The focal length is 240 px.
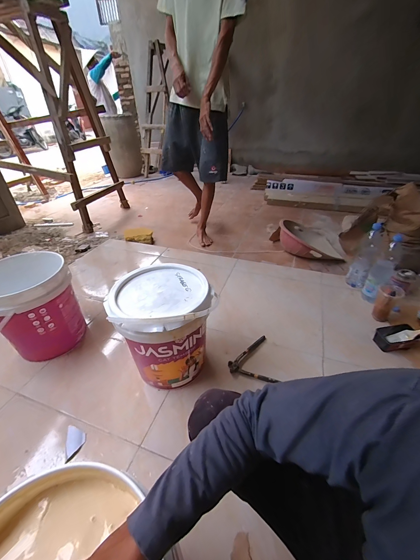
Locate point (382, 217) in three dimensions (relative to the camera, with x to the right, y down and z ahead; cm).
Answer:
(106.7, -38.6, 150.1)

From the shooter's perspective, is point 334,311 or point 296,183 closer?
point 334,311

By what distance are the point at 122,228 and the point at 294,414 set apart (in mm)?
1999

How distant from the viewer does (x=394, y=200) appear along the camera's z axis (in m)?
1.401

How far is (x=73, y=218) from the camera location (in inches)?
89.97

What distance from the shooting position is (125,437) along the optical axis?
71.4cm

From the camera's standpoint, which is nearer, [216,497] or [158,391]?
[216,497]

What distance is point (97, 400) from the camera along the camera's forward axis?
808 mm

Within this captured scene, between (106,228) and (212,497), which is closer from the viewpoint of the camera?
(212,497)

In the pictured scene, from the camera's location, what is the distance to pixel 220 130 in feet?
4.660

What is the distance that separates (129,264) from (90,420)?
3.093ft

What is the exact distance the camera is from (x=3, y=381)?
85.8 cm

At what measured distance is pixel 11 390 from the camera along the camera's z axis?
82.9 centimetres

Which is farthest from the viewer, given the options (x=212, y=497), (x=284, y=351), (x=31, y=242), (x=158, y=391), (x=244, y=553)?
(x=31, y=242)

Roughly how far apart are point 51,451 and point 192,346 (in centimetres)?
48.6

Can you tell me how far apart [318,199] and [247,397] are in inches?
96.80

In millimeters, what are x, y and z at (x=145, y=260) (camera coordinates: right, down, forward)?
(-414, -128, 1556)

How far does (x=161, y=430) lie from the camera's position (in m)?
0.730

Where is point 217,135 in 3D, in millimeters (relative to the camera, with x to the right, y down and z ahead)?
(43, -847, 1426)

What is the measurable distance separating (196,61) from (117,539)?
5.711ft

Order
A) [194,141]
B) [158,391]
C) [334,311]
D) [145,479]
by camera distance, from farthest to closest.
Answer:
1. [194,141]
2. [334,311]
3. [158,391]
4. [145,479]

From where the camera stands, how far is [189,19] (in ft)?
3.911

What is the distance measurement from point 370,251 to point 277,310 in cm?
53.9
